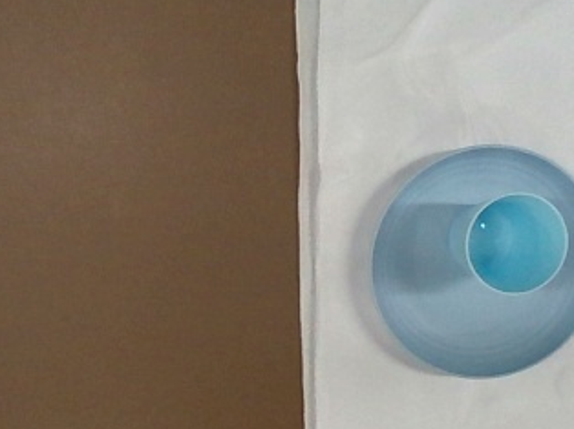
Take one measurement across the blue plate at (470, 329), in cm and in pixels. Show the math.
Actual size ≈ 19.7 cm
Opposite edges: (487, 146), (487, 375)
Apparent size = 375 - 146 = 229 px
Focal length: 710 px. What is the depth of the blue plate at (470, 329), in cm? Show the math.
Distance = focal length × actual size / apparent size = 710 × 19.7 / 229 = 61.1 cm
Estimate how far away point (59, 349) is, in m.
0.631
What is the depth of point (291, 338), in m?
0.630
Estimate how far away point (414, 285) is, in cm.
61.3
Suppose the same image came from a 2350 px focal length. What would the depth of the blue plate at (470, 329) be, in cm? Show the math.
Distance = focal length × actual size / apparent size = 2350 × 19.7 / 229 = 202.2 cm
